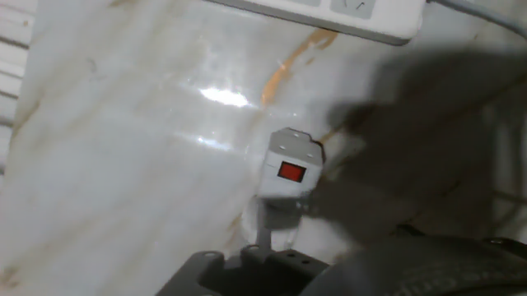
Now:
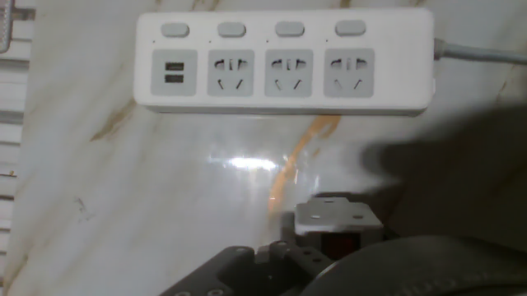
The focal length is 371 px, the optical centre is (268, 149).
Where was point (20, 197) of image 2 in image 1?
[34, 48]
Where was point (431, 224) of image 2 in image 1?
[388, 138]
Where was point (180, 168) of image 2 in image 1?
[188, 51]
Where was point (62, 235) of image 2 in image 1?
[72, 90]
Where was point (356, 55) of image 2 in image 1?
out of view
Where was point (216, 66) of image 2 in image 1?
out of view
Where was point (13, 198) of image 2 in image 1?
[27, 47]
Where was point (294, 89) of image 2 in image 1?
out of view
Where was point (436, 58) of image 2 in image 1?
[428, 1]
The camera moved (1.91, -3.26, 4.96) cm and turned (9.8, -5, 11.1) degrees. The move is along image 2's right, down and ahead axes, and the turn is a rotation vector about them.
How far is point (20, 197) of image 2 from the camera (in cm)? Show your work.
Match in image 1: (34, 48)
Lens distortion: small
With the camera's turn undone = (34, 48) rotated by (-9.8, 5, -11.1) degrees = (73, 157)
Shift in x = 73 - 20 = 53 px
Pixels from centre = 73 - 268 = -195 px
Depth = (focal length · move right - pixels from centre · move ahead) / shift = (371 · 1.91 - (-195) · 4.96) / 53 = (708.61 - (-967.2)) / 53 = 1675.81 / 53 = 31.6 cm
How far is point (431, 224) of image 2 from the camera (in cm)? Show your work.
Match in image 1: (388, 138)
Lens distortion: small
With the camera's turn undone = (388, 138) rotated by (-9.8, 5, -11.1) degrees = (427, 175)
Shift in y = 175 - 224 = -49 px
Pixels from centre = 175 - 149 = 26 px
Depth = (focal length · move down - pixels from centre · move ahead) / shift = (371 · (-3.26) - 26 · 4.96) / (-49) = (-1209.46 - 128.96) / (-49) = -1338.42 / (-49) = 27.3 cm
